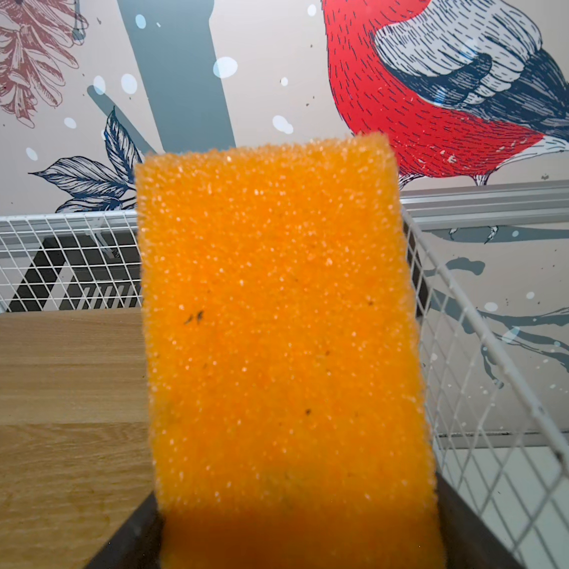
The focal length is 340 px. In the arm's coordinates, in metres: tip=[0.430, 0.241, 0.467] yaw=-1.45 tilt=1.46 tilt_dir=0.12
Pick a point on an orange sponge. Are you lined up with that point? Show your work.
Orange sponge: at (305, 265)
Where the gripper would land, going straight down: (299, 486)
Error right in the image ≈ 0.005 m
Error up in the image ≈ 0.025 m
Image right, in the arm's axes = (cos(yaw), sin(yaw)) = (cos(-1.45), sin(-1.45)) = (0.121, -0.993)
Image up, in the arm's axes = (-sin(yaw), cos(yaw)) = (0.993, 0.121)
Move = error right × image right + error up × image up = 0.005 × (0.121, -0.993) + 0.025 × (0.993, 0.121) = (0.025, -0.002) m
Goal = tip + move = (0.430, 0.241) + (0.025, -0.002) = (0.455, 0.239) m
Distance to move = √(0.025² + (-0.002)²) = 0.025 m
Lined up (within 0.02 m)? 0.025 ≥ 0.02, so no
